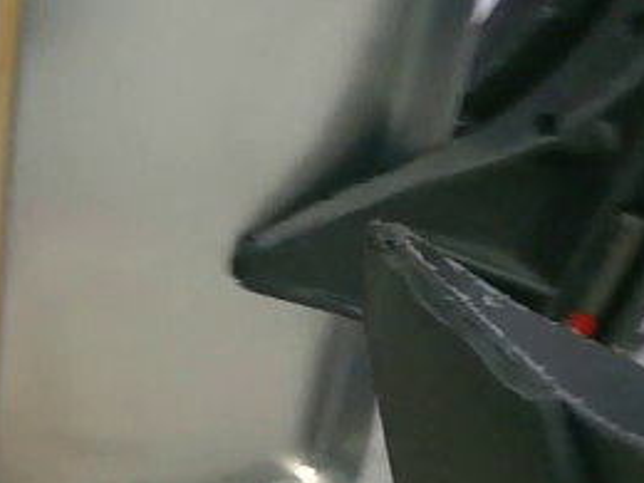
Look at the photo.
Q: What depth would a depth sensor at the camera report for the spot at x=578, y=92? I need it in cm. Return JSON.
A: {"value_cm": 24.1}
Q: Estimate the camera's range to the spot at x=427, y=276. I need it in cm. Return JSON.
A: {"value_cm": 12.1}
Q: farther from camera: the spot at x=40, y=125 than the spot at x=343, y=68? Return JSON.
A: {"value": false}
Q: The spot at x=286, y=236 is how far from the camera? I need it in cm. Return JSON.
A: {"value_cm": 23.1}
Q: The spot at x=159, y=380 is how far from the camera? I need it in cm. Return JSON.
A: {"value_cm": 23.4}
Q: How far is the spot at x=92, y=414 from where the picture was taken? I need it in cm. Return JSON.
A: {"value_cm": 22.4}
Q: Roughly how far is the spot at x=40, y=125 from the spot at x=92, y=414 in the actual scene? I need it in cm. Return JSON.
A: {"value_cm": 7.7}
